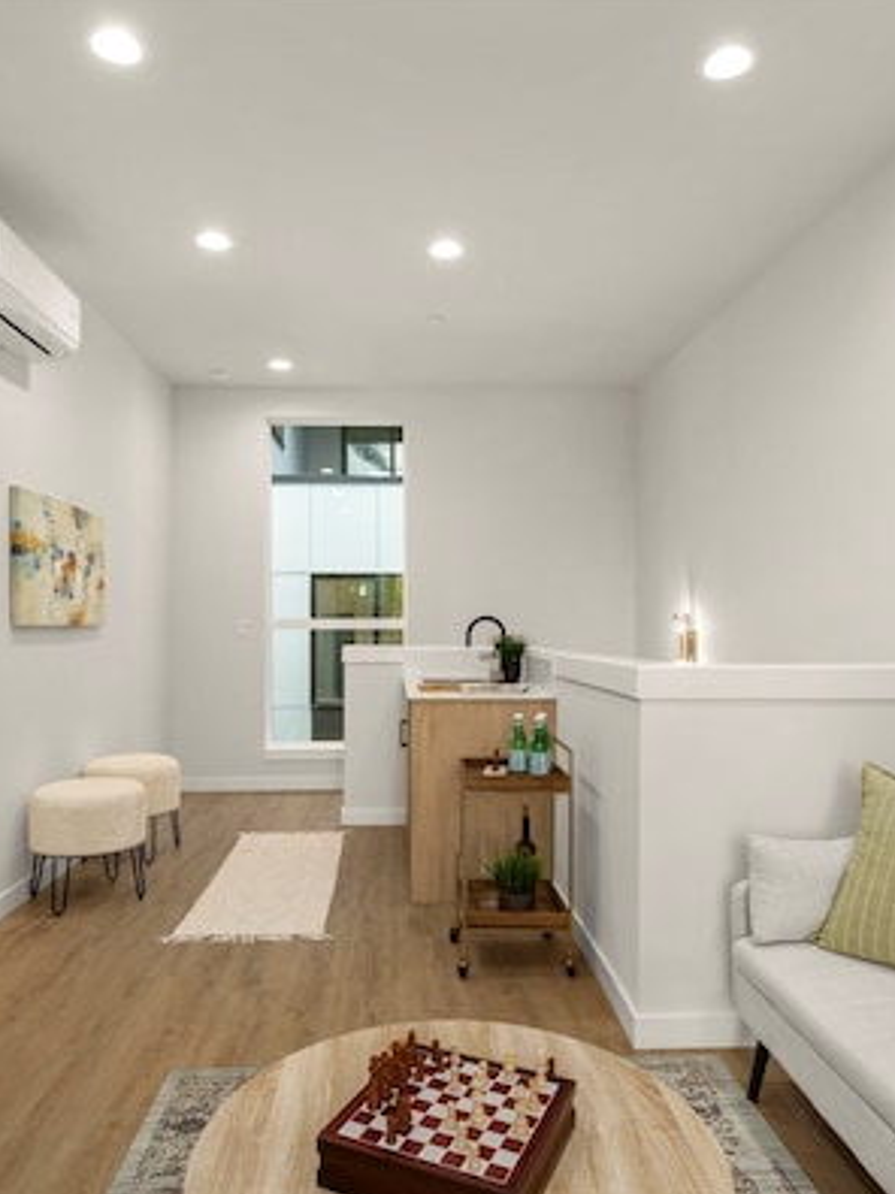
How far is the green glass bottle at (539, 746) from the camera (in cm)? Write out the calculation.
Edge pixels: (540, 711), (540, 775)
Physical size ≈ 23.3 cm
Size in pixels = 775 - 711 = 64 px
Focal length ≈ 860 px
Depth = focal length · physical size / size in pixels = 860 · 23.3 / 64 = 313.1 cm
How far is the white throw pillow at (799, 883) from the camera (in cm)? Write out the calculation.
Edge pixels: (799, 838), (799, 943)
Physical size ≈ 26.6 cm
Size in pixels = 943 - 838 = 105 px
Depth = focal length · physical size / size in pixels = 860 · 26.6 / 105 = 217.9 cm
